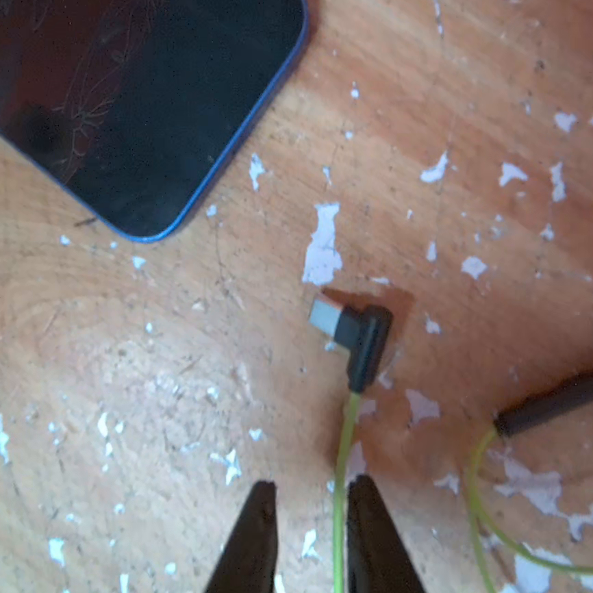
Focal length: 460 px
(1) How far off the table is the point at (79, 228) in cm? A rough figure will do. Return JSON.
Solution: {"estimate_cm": 0}
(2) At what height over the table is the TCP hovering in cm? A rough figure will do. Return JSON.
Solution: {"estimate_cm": 2}
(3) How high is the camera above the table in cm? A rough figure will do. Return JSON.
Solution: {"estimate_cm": 12}
